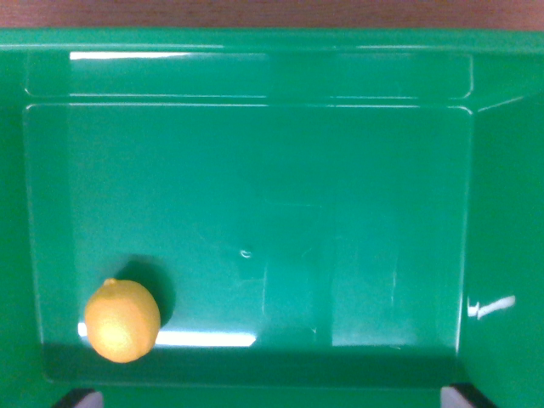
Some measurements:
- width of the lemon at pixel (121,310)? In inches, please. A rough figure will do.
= 2
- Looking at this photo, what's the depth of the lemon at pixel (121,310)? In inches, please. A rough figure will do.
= 15
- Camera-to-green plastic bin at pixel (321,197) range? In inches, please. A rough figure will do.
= 16
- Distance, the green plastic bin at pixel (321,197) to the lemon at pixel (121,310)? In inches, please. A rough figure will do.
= 7
